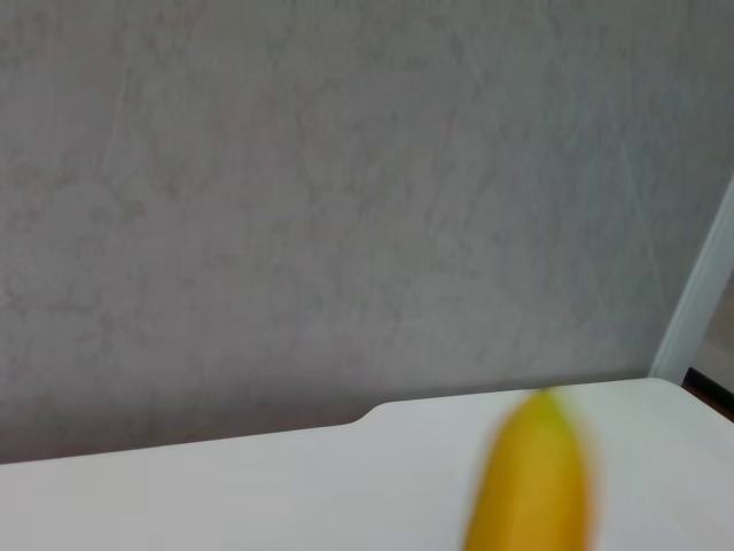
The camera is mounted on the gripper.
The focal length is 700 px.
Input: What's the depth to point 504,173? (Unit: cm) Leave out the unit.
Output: 57.4
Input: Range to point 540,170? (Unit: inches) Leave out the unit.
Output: 23.1
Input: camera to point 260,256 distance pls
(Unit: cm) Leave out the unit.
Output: 52.2
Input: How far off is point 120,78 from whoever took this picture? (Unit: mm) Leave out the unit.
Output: 429
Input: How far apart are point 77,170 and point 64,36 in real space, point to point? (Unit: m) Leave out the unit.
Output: 0.081
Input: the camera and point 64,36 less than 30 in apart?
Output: Yes.
